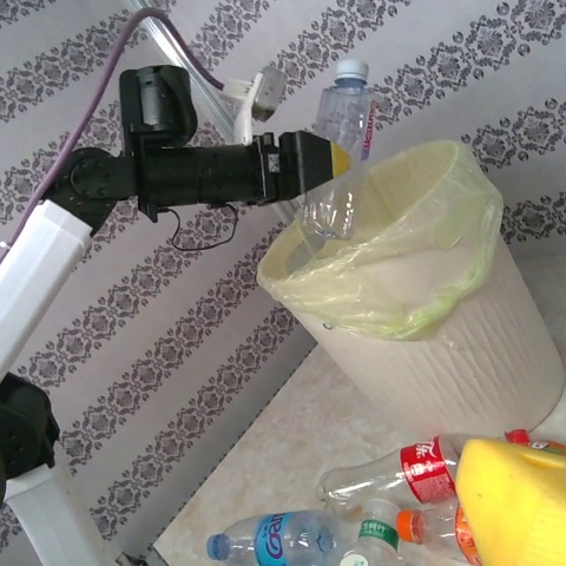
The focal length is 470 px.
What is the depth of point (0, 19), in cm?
80.7
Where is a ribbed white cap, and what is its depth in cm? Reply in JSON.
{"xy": [349, 67], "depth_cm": 46.4}
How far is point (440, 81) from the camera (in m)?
0.661
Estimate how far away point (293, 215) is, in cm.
104.1
